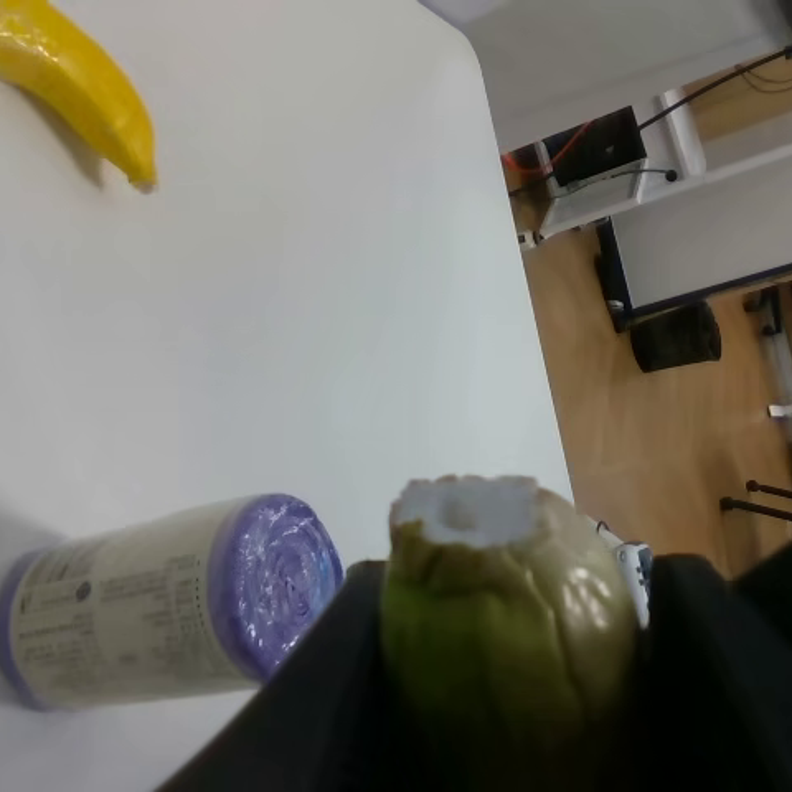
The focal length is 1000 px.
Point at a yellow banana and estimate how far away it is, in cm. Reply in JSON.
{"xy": [66, 75], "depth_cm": 44.1}
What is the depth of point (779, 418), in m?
5.935
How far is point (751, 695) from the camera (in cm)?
8.5
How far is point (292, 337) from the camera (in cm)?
57.7
